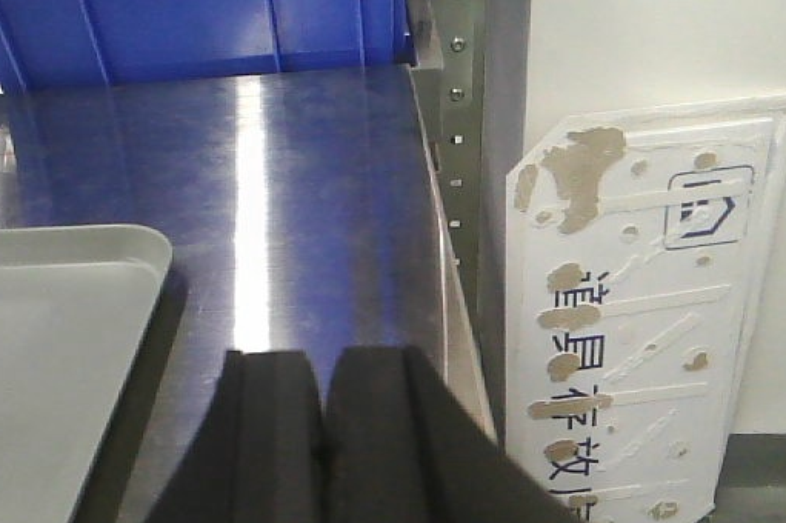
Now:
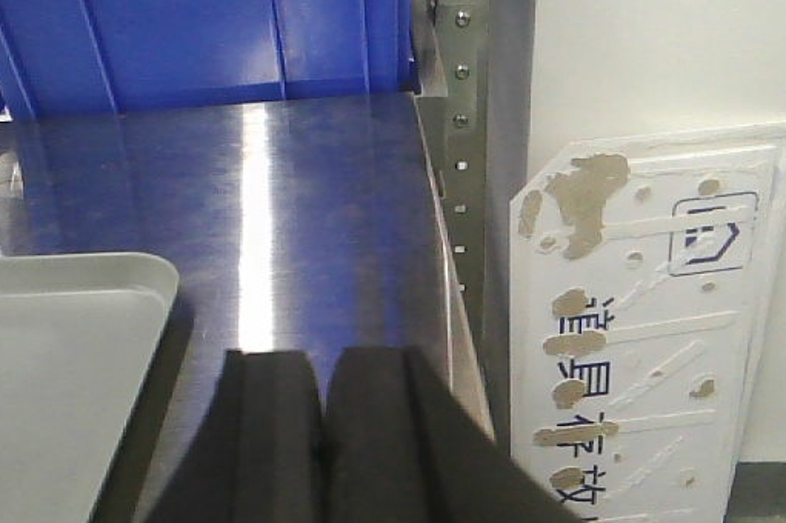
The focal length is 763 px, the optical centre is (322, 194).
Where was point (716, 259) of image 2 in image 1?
[711, 232]
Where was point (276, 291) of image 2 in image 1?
[270, 263]
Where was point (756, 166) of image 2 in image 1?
[752, 140]
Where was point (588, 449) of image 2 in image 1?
[582, 422]
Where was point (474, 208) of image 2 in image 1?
[470, 182]
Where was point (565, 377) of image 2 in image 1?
[559, 351]
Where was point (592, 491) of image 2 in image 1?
[586, 463]
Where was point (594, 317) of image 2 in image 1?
[589, 291]
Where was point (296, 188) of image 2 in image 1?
[290, 160]
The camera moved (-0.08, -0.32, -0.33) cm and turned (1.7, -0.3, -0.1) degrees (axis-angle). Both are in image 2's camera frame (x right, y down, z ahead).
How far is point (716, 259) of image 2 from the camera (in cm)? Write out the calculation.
In image 1: (711, 232)
Lens distortion: small
Without the rotation = (711, 232) rotated by (-1.7, 0.3, 0.1) degrees = (717, 256)
Shift in y = 256 - 259 = -3 px, too small to triangulate
Depth by eye ~ 86.4 cm
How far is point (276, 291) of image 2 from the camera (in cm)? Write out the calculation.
In image 1: (270, 263)
Lens distortion: small
Without the rotation = (270, 263) rotated by (-1.7, 0.3, 0.1) degrees = (274, 286)
Shift in y = 286 - 291 = -5 px, too small to triangulate
Depth by eye ~ 36.7 cm
